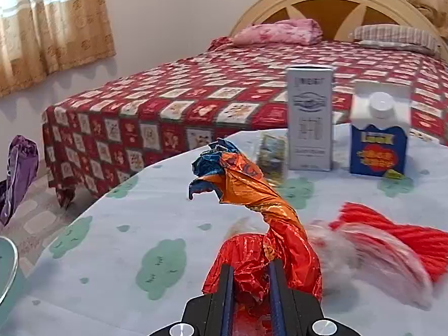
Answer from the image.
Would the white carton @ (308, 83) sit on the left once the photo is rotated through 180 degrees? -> yes
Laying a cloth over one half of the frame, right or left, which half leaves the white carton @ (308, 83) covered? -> right
